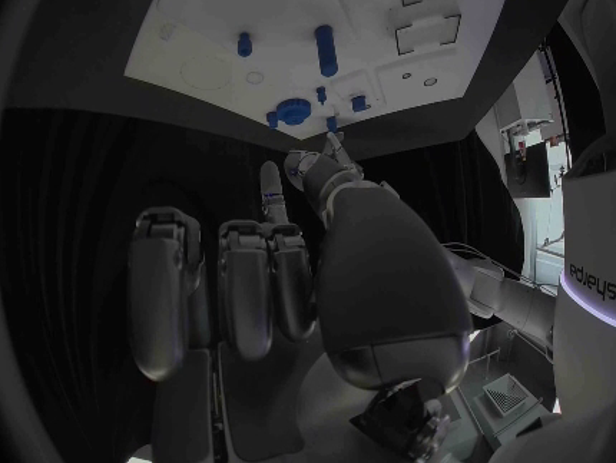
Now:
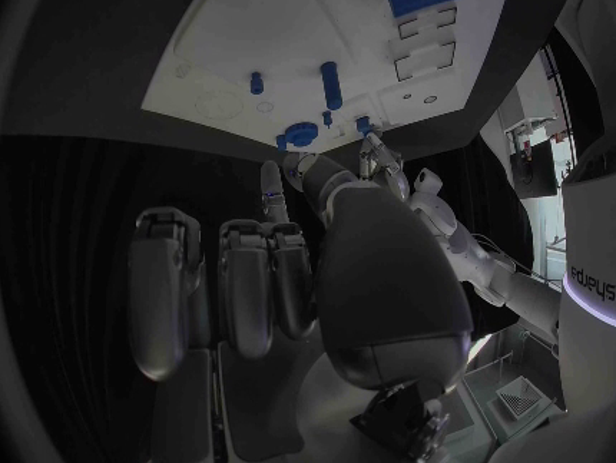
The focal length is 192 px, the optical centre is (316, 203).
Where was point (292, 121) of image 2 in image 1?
[284, 96]
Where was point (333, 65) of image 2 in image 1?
[328, 29]
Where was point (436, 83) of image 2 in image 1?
[437, 63]
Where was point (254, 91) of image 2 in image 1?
[241, 52]
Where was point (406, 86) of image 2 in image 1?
[406, 63]
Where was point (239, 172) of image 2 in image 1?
[230, 155]
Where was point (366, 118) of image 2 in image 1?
[362, 97]
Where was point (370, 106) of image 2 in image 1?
[367, 85]
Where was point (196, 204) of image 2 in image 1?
[185, 186]
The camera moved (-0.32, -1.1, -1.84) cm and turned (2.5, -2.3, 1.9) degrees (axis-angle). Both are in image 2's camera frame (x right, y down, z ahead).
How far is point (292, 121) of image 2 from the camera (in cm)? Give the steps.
In image 1: (284, 96)
Lens distortion: too large to triangulate
Estimated depth ≈ 30.5 cm
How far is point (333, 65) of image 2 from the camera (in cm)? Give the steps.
In image 1: (328, 29)
Lens distortion: too large to triangulate
Estimated depth ≈ 17.0 cm
